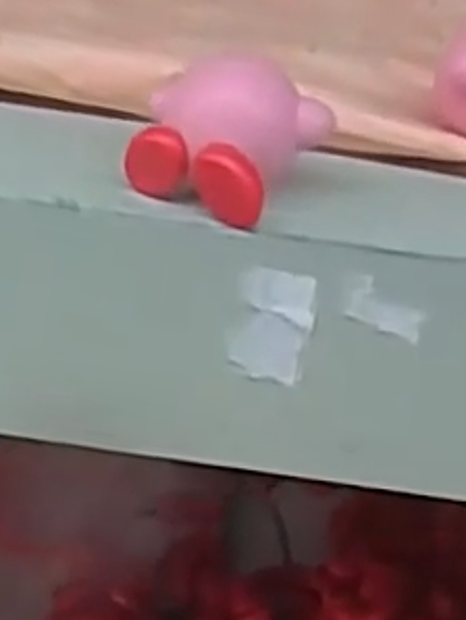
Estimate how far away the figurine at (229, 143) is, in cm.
23.9
